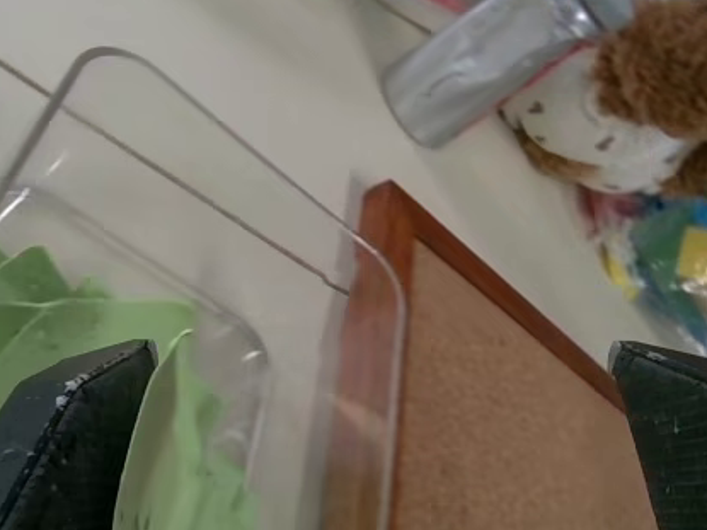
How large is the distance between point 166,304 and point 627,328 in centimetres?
39.4

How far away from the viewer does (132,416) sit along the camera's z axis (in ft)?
0.289

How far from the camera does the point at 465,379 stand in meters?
0.274

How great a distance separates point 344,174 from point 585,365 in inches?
6.71

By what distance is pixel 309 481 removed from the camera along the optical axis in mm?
199

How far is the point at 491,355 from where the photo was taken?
29.8 cm

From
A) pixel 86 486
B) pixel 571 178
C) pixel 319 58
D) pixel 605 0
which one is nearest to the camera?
pixel 86 486

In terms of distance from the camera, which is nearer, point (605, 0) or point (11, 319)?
point (11, 319)

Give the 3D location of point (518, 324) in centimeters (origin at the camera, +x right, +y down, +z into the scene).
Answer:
(7.9, 2.9, 32.9)

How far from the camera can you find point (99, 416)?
2.99 inches

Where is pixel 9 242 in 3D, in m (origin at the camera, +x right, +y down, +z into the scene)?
(-0.081, -0.005, 0.154)

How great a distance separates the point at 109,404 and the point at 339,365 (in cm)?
15.8

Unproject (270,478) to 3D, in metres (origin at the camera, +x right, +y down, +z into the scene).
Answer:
(-0.024, 0.060, 0.185)

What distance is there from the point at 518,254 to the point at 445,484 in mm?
191

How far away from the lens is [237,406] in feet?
0.606

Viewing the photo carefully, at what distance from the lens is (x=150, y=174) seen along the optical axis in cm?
20.2

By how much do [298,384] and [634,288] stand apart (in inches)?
14.17

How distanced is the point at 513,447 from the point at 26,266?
0.207 meters

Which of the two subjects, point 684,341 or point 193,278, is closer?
point 193,278

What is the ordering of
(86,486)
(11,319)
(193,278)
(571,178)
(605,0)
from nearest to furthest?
(86,486) → (11,319) → (193,278) → (605,0) → (571,178)

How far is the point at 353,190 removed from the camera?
0.293 metres

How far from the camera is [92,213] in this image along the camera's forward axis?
17.8 cm
